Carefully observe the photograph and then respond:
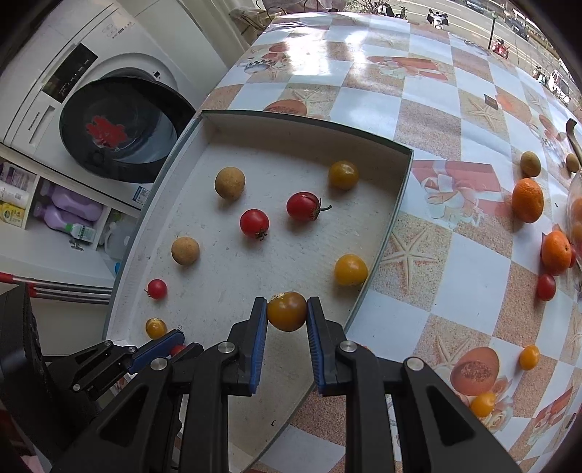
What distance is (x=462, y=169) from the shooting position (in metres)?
0.14

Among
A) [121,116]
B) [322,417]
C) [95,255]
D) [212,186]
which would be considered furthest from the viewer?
[95,255]

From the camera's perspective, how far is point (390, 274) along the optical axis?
14.5 centimetres

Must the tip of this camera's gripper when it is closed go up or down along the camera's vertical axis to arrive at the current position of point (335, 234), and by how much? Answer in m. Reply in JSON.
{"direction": "up", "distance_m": 0.046}

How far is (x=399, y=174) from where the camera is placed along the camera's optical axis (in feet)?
0.49

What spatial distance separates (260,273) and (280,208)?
0.05 metres

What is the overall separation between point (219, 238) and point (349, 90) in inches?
7.92

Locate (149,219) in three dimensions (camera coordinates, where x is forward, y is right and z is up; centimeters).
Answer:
(19.9, -14.1, 3.0)

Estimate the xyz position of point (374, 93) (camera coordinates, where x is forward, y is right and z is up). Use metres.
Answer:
(0.178, 0.092, 0.161)

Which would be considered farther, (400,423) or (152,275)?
(152,275)

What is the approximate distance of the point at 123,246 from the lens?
76.5 cm

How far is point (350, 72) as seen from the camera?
19.3 centimetres

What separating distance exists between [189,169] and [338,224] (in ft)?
0.56

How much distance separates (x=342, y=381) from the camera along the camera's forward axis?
0.212ft

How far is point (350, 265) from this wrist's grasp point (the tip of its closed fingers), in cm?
4.8

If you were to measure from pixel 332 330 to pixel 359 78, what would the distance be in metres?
0.25

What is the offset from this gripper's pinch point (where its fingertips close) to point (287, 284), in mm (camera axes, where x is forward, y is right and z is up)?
(33, 1, 10)

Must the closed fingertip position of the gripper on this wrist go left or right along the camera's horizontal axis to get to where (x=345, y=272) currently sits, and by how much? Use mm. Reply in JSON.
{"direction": "right", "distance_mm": 37}

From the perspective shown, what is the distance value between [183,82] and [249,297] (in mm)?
979

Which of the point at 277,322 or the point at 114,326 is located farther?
the point at 114,326

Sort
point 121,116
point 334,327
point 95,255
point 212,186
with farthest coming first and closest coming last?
point 95,255, point 121,116, point 212,186, point 334,327

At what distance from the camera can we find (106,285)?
542mm

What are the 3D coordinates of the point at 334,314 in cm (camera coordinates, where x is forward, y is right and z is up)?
(14.9, 3.4, -4.6)

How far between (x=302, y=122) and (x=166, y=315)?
21.3cm

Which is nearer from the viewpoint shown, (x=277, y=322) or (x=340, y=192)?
(x=277, y=322)

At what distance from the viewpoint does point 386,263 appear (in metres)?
0.15

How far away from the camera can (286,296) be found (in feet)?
0.38
